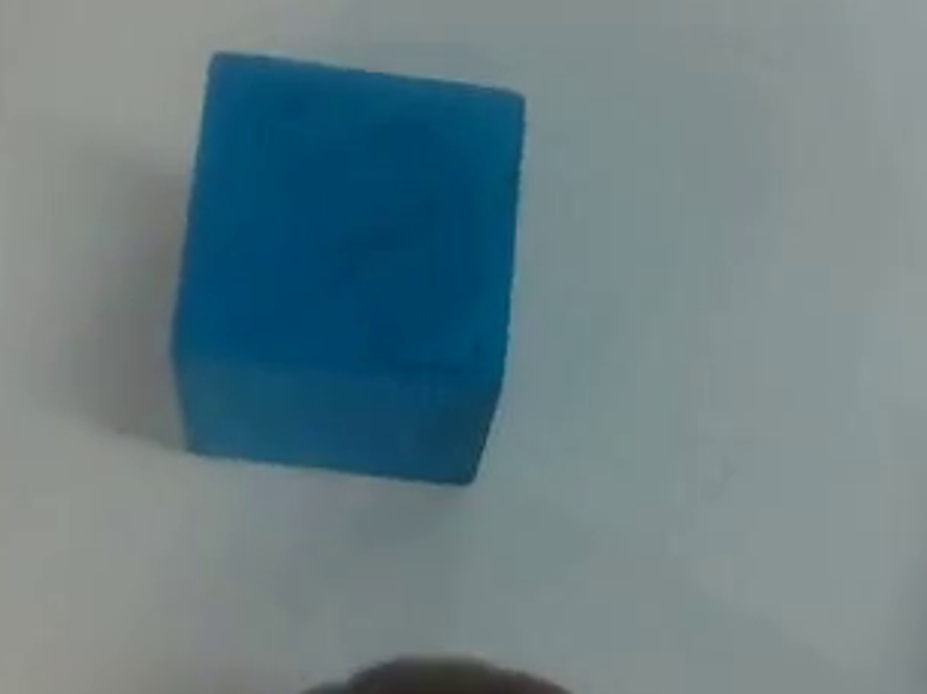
would the blue cube at pixel column 354, row 194 be more than 90 millimeters across
Write 1 for yes and 0 for no. 0
How far into the scene is the blue cube at pixel column 354, row 194, counting from the camera? I need it in mm. Just the number. 275
